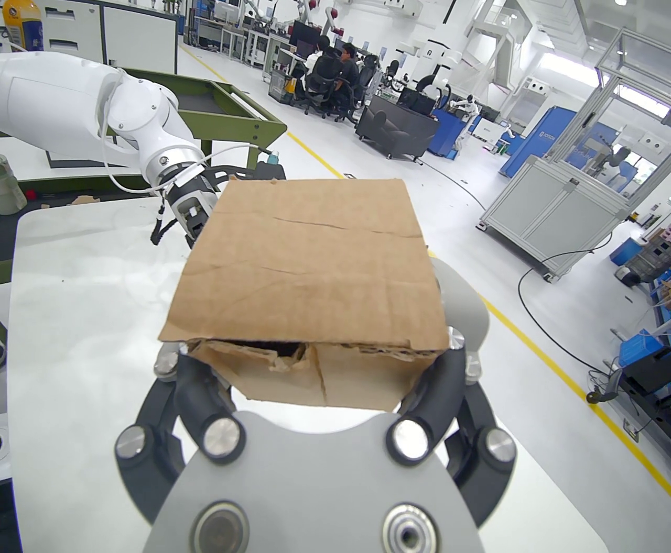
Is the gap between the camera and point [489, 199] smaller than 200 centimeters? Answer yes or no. no
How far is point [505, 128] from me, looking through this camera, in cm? 564.1
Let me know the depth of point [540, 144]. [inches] 162.9
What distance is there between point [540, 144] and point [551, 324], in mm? 3921
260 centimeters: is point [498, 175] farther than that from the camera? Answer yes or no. yes
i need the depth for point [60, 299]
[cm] 35.0
